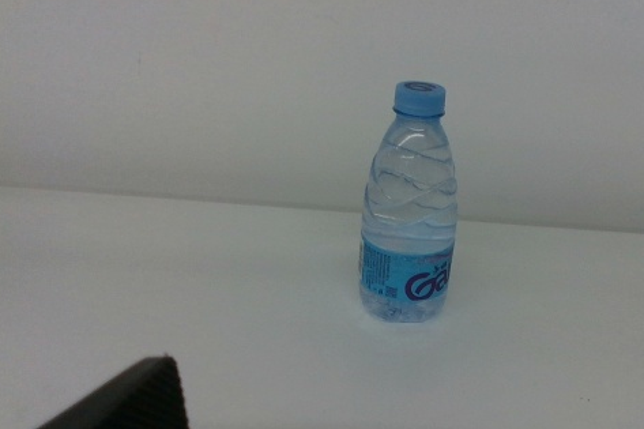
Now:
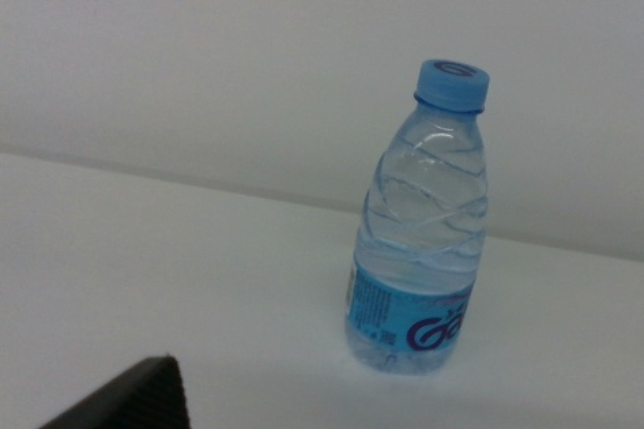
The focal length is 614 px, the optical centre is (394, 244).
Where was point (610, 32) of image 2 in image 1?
[554, 42]
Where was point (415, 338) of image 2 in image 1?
[412, 290]
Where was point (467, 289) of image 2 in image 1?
[448, 249]
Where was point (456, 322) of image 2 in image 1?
[443, 276]
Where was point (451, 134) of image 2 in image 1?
[423, 133]
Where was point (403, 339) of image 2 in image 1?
[403, 292]
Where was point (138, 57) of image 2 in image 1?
[170, 100]
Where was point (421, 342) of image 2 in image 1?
[416, 293]
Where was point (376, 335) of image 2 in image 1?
[382, 291]
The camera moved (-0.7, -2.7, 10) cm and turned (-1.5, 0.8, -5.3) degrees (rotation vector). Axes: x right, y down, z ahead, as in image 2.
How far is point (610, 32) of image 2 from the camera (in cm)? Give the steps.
Match in image 1: (554, 42)
Lens distortion: small
With the camera's turn undone = (554, 42) rotated by (1.5, -0.8, 5.3) degrees = (565, 40)
Parallax in x = 565 − 610 = -45 px
Pixels from centre = 565 − 394 = 171 px
Depth = (focal length × move right − pixels from centre × move ahead) ÷ parallax = (614 × (-0.7) − 171 × 10) ÷ (-45) = (-429.8 − 1710) ÷ (-45) = -2139.8 ÷ (-45) = 47.6 cm
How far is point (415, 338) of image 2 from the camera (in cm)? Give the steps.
Match in image 1: (412, 290)
Lens distortion: small
With the camera's turn undone = (412, 290) rotated by (1.5, -0.8, 5.3) degrees = (400, 275)
Parallax in y = 275 − 338 = -63 px
Pixels from centre = 275 − 244 = 31 px
Depth = (focal length × move down − pixels from centre × move ahead) ÷ parallax = (614 × (-2.7) − 31 × 10) ÷ (-63) = (-1657.8 − 310) ÷ (-63) = -1967.8 ÷ (-63) = 31.2 cm
